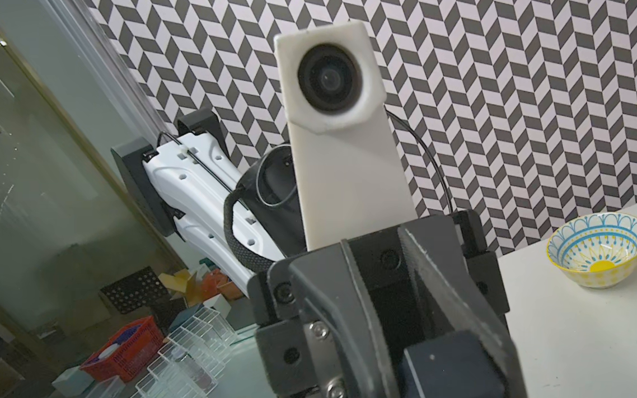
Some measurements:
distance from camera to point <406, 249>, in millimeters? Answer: 128 mm
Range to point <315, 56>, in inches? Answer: 5.8 in
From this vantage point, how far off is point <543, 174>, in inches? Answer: 21.9 in
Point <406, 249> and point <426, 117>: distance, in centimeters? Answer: 47.5 cm
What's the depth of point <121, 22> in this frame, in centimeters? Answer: 61.5 cm
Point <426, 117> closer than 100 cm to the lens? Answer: Yes
